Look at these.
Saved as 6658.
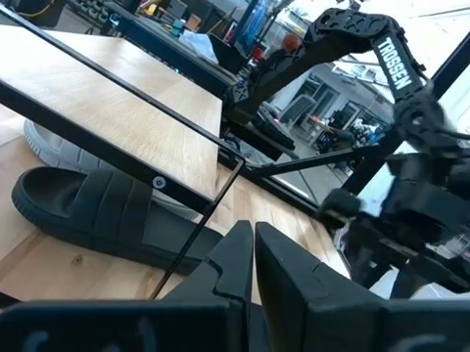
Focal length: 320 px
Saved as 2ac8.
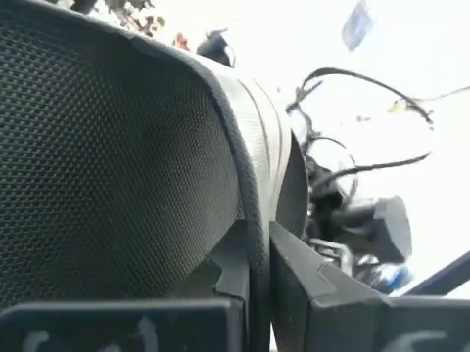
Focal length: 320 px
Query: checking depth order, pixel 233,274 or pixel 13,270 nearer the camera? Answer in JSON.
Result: {"value": "pixel 233,274"}
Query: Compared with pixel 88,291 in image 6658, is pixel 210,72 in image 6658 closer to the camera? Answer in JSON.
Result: {"value": false}
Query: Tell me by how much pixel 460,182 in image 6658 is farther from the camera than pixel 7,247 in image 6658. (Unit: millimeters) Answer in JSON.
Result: {"value_mm": 103}
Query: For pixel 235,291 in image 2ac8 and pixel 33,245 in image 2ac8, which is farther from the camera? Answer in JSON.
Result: {"value": "pixel 33,245 in image 2ac8"}
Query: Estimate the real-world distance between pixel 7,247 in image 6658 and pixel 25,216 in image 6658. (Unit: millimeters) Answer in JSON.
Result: {"value_mm": 31}
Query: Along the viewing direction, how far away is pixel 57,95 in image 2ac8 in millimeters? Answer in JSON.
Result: {"value_mm": 102}
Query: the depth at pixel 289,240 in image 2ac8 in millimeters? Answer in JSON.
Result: {"value_mm": 88}
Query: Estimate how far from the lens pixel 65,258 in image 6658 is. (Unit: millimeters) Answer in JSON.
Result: {"value_mm": 237}
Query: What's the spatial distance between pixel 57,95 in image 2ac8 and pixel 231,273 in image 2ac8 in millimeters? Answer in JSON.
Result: {"value_mm": 82}
